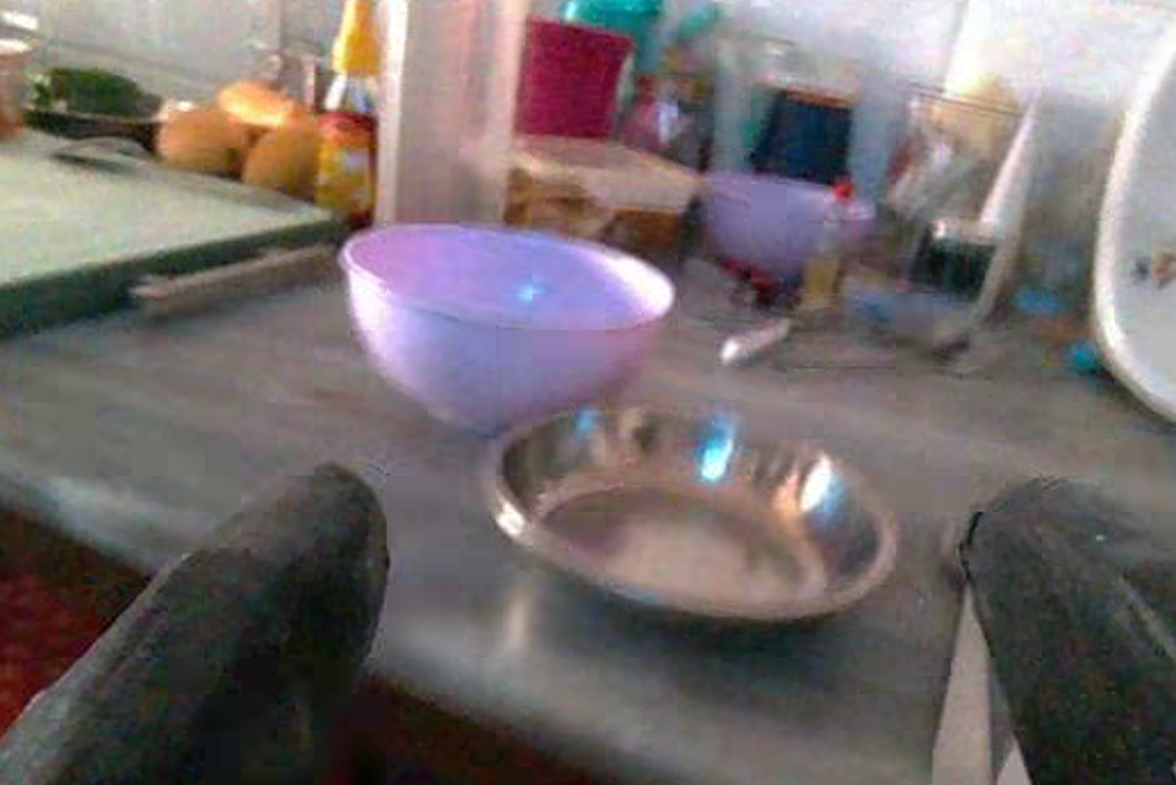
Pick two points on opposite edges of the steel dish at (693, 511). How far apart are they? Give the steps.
Actual span ≈ 13.4 cm
Endpoints: (488, 466), (894, 556)
Span in the image = √((894 - 488)² + (556 - 466)²) = 416 px
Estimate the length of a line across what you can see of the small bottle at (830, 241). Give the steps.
Actual span ≈ 8.8 cm
Endpoints: (814, 309), (846, 181)
Span in the image = √((846 - 814)² + (309 - 181)²) = 132 px
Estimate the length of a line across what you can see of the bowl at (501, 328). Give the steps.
Actual span ≈ 12.0 cm
Endpoints: (358, 328), (658, 328)
Span in the image = 658 - 358 = 300 px
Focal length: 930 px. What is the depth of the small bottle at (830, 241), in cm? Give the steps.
Depth = focal length · actual span / span in the image = 930 · 8.8 / 132 = 62.0 cm
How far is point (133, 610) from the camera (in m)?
0.067
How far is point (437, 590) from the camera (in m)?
0.282
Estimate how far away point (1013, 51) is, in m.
0.753
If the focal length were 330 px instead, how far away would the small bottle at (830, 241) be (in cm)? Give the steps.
Depth = focal length · actual span / span in the image = 330 · 8.8 / 132 = 22.0 cm
